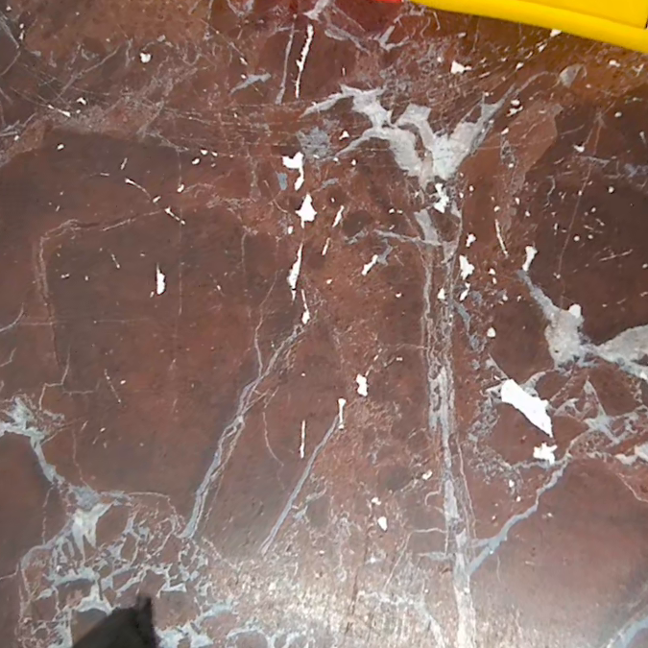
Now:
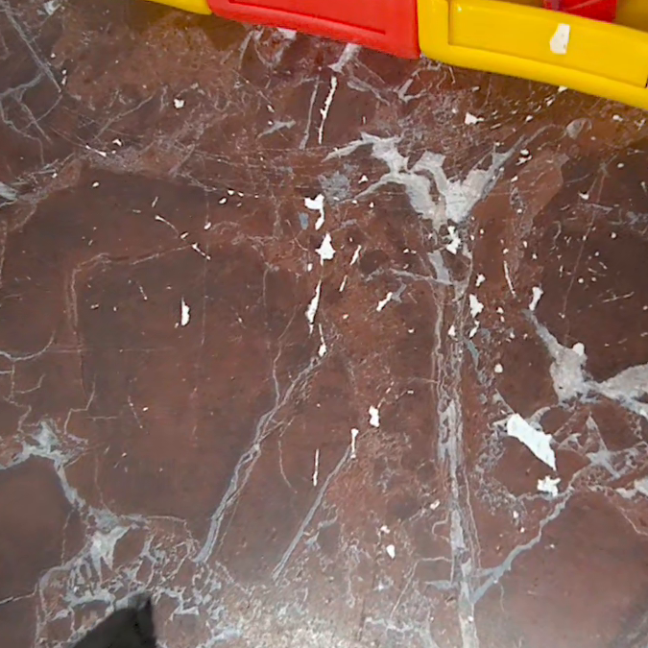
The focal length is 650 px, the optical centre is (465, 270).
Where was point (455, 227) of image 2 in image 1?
[443, 184]
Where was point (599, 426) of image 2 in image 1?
[597, 391]
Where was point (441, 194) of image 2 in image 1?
[427, 149]
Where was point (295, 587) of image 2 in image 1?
[284, 561]
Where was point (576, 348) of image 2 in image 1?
[572, 309]
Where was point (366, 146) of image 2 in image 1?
[346, 99]
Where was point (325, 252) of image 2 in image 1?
[306, 214]
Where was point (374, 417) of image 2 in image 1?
[362, 385]
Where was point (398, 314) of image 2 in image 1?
[385, 278]
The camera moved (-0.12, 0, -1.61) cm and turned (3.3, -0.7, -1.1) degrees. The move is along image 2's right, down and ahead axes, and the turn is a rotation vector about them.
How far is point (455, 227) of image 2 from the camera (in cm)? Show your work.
Match in image 1: (443, 184)
Lens distortion: small
Without the rotation = (443, 184) rotated by (-3.3, 0.7, 1.1) degrees = (452, 222)
Disparity in y = 222 - 227 = -5 px, too small to triangulate
Estimated depth ≈ 31.1 cm
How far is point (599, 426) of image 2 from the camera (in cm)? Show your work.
Match in image 1: (597, 391)
Lens distortion: small, but non-square pixels can throw off triangulation
Estimated depth ≈ 27.7 cm
